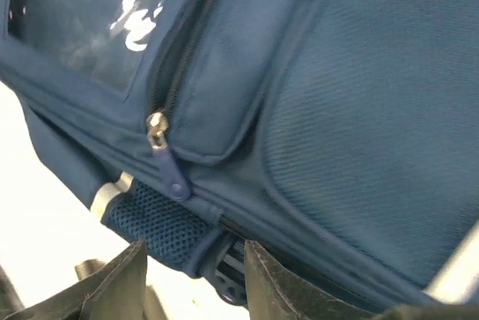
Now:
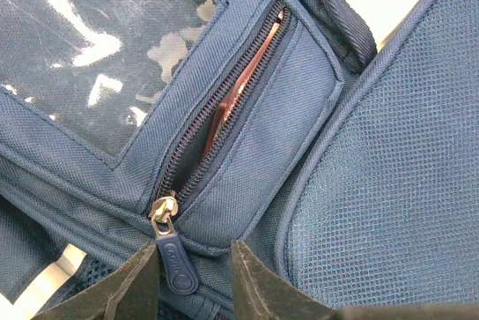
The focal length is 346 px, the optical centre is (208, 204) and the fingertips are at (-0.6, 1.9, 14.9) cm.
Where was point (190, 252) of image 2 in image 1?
[184, 161]
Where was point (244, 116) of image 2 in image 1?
[207, 33]
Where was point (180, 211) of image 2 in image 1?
[170, 125]
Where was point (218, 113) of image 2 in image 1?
[189, 35]
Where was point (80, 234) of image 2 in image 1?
[119, 158]
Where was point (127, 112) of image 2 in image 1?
[126, 56]
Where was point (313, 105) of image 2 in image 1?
[279, 4]
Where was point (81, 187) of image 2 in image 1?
[104, 119]
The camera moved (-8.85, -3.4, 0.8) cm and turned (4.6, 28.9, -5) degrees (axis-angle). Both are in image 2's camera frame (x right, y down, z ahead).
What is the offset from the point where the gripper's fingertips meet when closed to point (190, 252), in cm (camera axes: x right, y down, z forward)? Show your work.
Match in image 1: (184, 161)
Lens distortion: small
Without the rotation = (184, 161) rotated by (-4.6, -28.9, 5) degrees = (-11, 173)
Disparity in x = -11 - 190 = -201 px
Pixels from centre = -11 - 208 = -219 px
Depth = (focal length * move right - pixels from centre * move ahead) / disparity = (346 * (-8.85) - (-219) * 0.8) / (-201) = (-3062.1 - (-175.2)) / (-201) = -2886.9 / (-201) = 14.4 cm
Right of the camera = (x - centre x) * depth / focal length = (190 - 208) * 14.4 / 346 = -0.7 cm
Down from the camera = (y - centre y) * depth / focal length = (252 - 204) * 14.4 / 346 = 2.0 cm
From the fingertips = (right, down, depth) - fingertips = (-0.7, 2.0, 14.4) - (-0.6, 1.9, 14.9) = (-0.1, 0.1, -0.5) cm
Between the fingers? yes
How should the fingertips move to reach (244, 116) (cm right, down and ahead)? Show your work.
Match in image 1: (207, 33)
Lens distortion: small
Without the rotation = (207, 33) rotated by (-4.6, -28.9, 5) degrees = (36, 40)
Disparity in x = 36 - 244 = -208 px
Pixels from centre = 36 - 208 = -172 px
Depth = (focal length * move right - pixels from centre * move ahead) / disparity = (346 * (-8.85) - (-172) * 0.8) / (-208) = (-3062.1 - (-137.6)) / (-208) = -2924.5 / (-208) = 14.1 cm
Right of the camera = (x - centre x) * depth / focal length = (244 - 208) * 14.1 / 346 = 1.5 cm
Down from the camera = (y - centre y) * depth / focal length = (116 - 204) * 14.1 / 346 = -3.6 cm
From the fingertips = (right, down, depth) - fingertips = (1.5, -3.6, 14.1) - (-0.6, 1.9, 14.9) = (2.1, -5.5, -0.8) cm
Between the fingers? no
